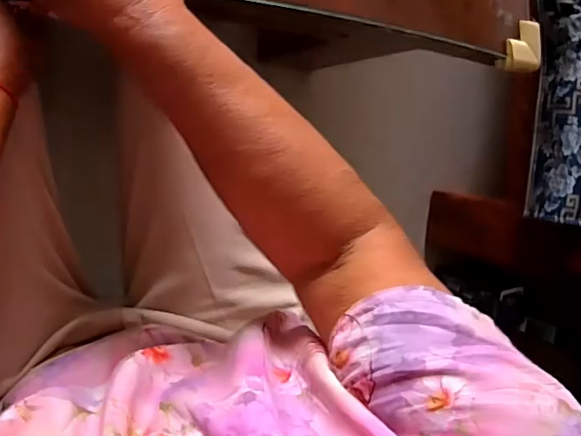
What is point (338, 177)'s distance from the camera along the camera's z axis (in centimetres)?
31.5

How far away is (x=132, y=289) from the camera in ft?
1.598

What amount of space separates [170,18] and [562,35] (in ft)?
2.539

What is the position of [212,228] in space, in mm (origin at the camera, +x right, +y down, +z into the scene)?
(-65, 9, 442)

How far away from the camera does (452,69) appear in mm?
1108

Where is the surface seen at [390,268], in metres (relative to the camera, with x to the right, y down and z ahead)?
(0.057, 0.029, 0.300)

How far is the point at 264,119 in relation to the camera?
30.7 centimetres

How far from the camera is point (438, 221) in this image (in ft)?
3.759

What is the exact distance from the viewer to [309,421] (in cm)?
27.9

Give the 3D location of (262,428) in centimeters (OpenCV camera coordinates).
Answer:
(-1.2, 10.6, 25.4)

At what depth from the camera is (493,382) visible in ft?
0.741

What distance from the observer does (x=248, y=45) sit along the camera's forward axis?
3.064ft

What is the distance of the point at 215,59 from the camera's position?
0.988ft

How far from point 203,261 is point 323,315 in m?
0.158
